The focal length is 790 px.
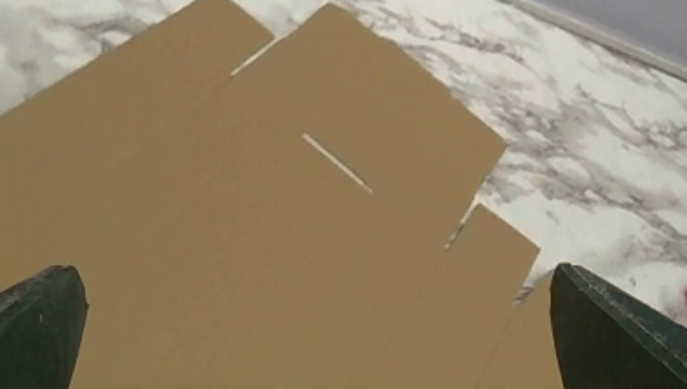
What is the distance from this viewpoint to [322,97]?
552mm

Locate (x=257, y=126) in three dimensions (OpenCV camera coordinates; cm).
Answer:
(-5.5, -4.4, 50.8)

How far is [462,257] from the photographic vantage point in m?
0.526

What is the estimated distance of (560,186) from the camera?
24.49 inches

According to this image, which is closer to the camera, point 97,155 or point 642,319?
point 642,319

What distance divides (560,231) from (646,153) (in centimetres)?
17.8

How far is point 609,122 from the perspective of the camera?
0.713 metres

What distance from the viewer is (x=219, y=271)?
43.4 cm

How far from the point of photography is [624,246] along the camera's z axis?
61.8cm

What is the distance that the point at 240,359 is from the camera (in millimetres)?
411

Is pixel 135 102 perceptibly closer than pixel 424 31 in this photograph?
Yes

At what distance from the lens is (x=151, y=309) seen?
40.3 cm

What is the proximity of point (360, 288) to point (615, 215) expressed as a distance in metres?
0.269

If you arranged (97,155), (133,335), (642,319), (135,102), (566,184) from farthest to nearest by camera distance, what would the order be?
(566,184), (135,102), (97,155), (133,335), (642,319)

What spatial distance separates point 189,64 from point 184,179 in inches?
3.61

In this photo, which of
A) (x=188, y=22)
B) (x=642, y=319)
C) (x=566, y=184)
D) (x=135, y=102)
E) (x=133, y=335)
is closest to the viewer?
(x=642, y=319)

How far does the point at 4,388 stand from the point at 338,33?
510 mm

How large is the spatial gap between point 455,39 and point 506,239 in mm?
201

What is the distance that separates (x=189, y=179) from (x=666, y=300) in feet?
1.239

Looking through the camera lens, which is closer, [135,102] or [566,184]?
[135,102]

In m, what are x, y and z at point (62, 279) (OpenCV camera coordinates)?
(-0.050, 0.015, 0.140)

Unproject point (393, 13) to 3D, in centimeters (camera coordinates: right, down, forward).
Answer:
(4.1, -15.0, 64.9)

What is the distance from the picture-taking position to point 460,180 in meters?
0.570
